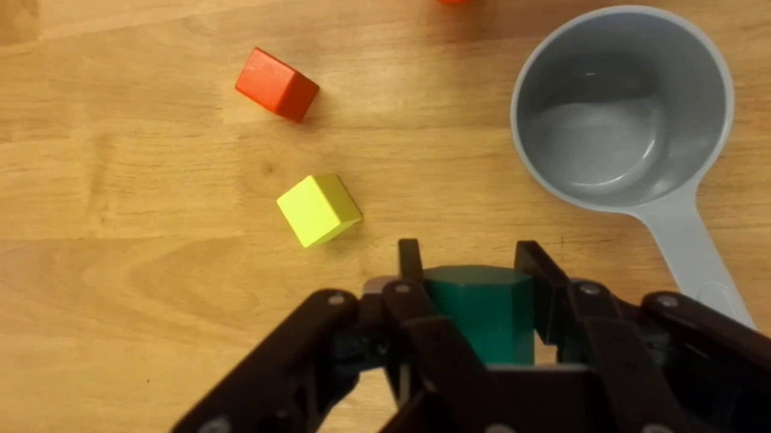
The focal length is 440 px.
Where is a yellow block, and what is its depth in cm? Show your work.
Pixel: (316, 211)
Opposite edges: (290, 225), (347, 190)
Span in the image = √((347 − 290)² + (225 − 190)²) = 67 px
Real span ≈ 4.2 cm
Distance from the camera = focal length × real span / span in the image = 440 × 4.2 / 67 = 27.6 cm
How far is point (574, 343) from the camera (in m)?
0.11
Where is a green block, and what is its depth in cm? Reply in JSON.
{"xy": [491, 319], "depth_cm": 13.8}
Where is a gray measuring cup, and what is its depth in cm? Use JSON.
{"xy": [620, 138], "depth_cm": 23.9}
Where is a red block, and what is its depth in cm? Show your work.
Pixel: (277, 85)
Opposite edges: (243, 67), (309, 106)
Span in the image = √((309 − 243)² + (106 − 67)²) = 77 px
Real span ≈ 4.4 cm
Distance from the camera = focal length × real span / span in the image = 440 × 4.4 / 77 = 25.1 cm
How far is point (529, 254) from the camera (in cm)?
15.6
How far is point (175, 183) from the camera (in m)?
0.31
